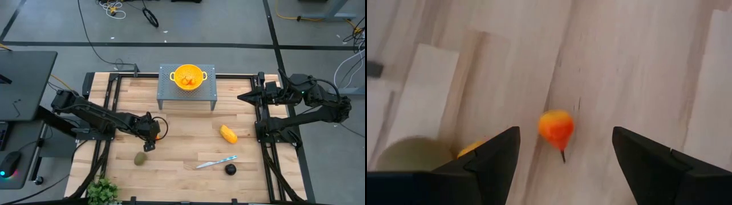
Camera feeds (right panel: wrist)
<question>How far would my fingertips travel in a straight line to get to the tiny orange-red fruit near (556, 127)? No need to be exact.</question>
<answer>Roughly 4 cm</answer>
